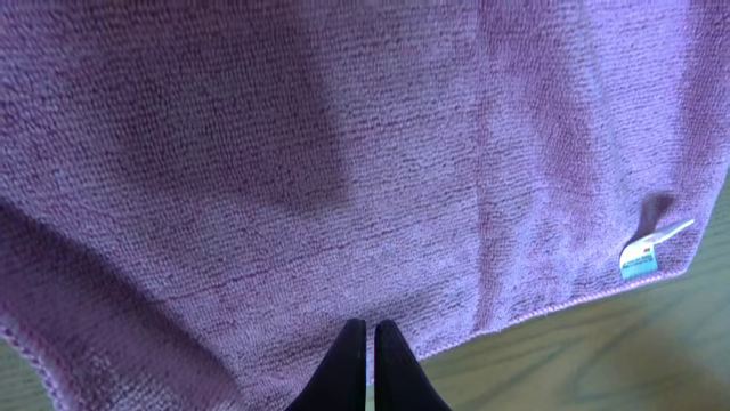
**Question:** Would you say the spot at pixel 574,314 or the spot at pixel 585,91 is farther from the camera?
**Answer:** The spot at pixel 574,314 is further.

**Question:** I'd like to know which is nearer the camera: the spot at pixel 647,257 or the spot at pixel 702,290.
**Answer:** Pretty sure it's the spot at pixel 647,257.

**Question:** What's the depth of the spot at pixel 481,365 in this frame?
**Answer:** About 183 mm.

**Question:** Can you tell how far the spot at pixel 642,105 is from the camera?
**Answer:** Roughly 148 mm.

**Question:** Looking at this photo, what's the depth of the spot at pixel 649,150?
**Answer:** It's roughly 157 mm from the lens.

